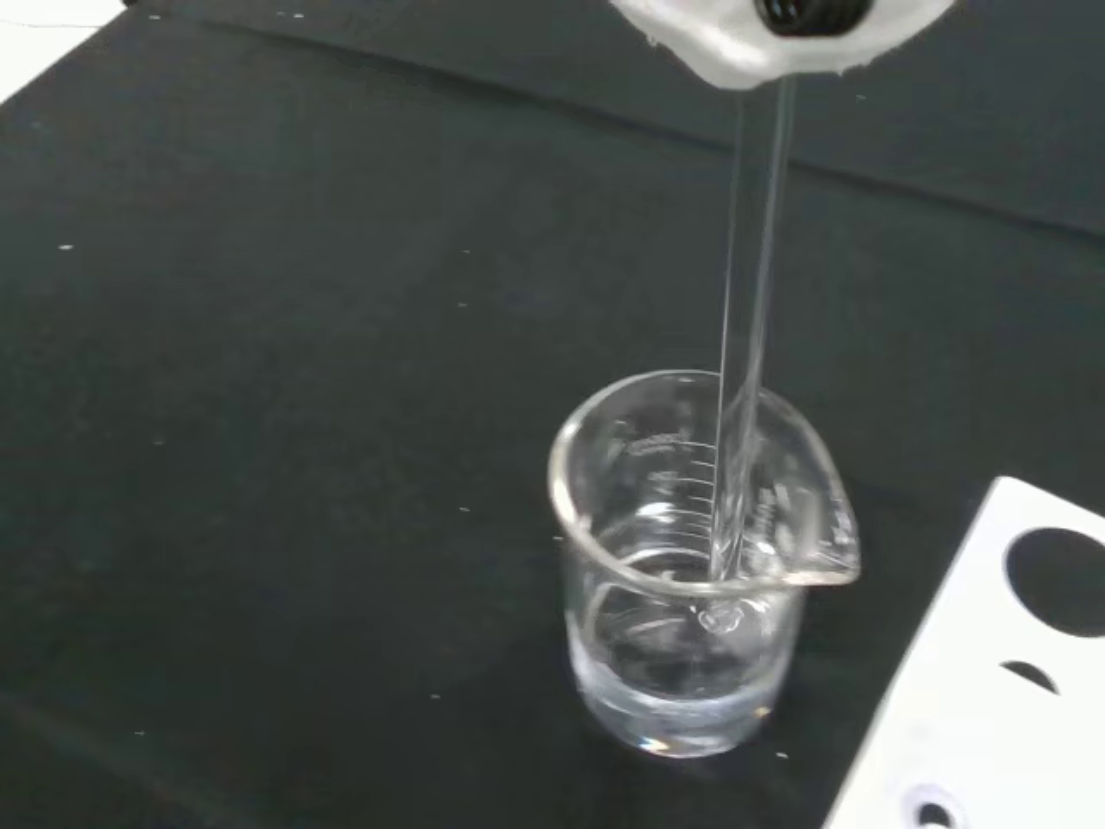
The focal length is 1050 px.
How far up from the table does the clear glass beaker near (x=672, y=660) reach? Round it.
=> approx. 0.10 m
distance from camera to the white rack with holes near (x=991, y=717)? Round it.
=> approx. 0.23 m
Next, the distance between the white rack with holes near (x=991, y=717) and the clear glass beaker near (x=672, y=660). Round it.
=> approx. 0.08 m
